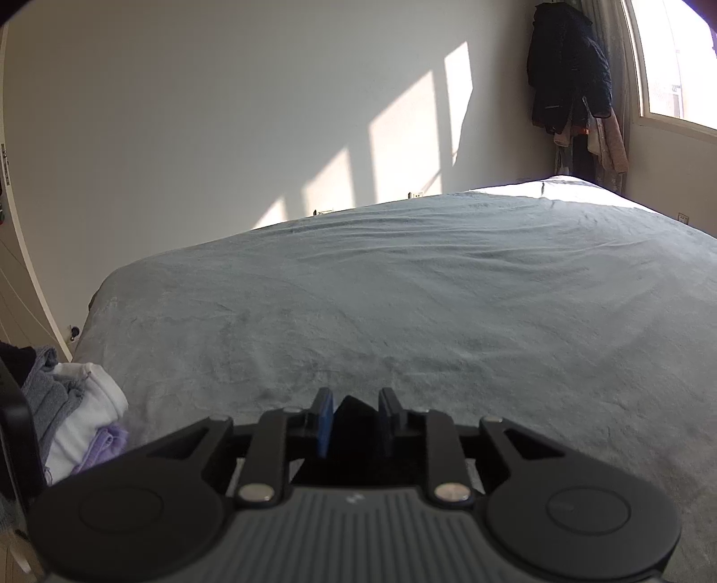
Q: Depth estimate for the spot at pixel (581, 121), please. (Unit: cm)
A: Approximately 138.6 centimeters.
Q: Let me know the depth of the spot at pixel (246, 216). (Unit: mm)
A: About 1300 millimeters from the camera.
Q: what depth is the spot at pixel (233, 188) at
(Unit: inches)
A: 48.1 inches or so.
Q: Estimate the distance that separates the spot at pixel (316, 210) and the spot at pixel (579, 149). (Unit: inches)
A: roughly 68.6 inches
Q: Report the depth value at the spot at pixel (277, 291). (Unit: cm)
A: Around 49.4 centimeters.
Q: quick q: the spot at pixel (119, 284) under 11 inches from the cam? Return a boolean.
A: False
